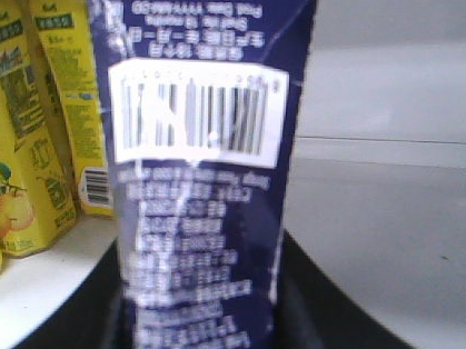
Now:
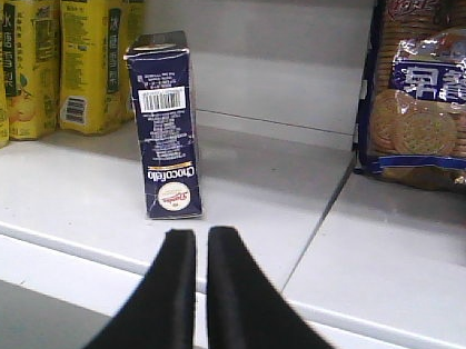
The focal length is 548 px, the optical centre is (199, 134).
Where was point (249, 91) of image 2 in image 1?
[356, 98]
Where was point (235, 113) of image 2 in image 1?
[338, 134]
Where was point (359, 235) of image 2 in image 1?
out of view
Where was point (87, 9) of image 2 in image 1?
[77, 37]
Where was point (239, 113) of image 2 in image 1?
[345, 133]
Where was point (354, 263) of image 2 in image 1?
out of view
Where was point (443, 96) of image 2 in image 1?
out of view
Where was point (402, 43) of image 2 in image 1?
out of view
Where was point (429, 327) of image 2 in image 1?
out of view
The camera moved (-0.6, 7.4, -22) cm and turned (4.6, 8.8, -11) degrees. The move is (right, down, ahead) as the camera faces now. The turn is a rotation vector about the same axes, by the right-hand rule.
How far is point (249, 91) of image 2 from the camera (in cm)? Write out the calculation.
In image 1: (356, 98)
Lens distortion: small
Without the rotation = (356, 98) rotated by (-4.6, -8.8, 11) degrees = (268, 164)
Shift in y = 164 - 91 = 73 px
Pixels from centre = 164 - 134 = 30 px
Depth = (focal length * move down - pixels from centre * move ahead) / shift = (548 * 7.4 - 30 * (-22)) / 73 = (4055.2 - (-660)) / 73 = 4715.2 / 73 = 64.6 cm
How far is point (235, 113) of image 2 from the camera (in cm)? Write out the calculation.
In image 1: (338, 134)
Lens distortion: small
Without the rotation = (338, 134) rotated by (-4.6, -8.8, 11) degrees = (245, 195)
Shift in y = 195 - 113 = 82 px
Pixels from centre = 195 - 134 = 61 px
Depth = (focal length * move down - pixels from centre * move ahead) / shift = (548 * 7.4 - 61 * (-22)) / 82 = (4055.2 - (-1342)) / 82 = 5397.2 / 82 = 65.8 cm
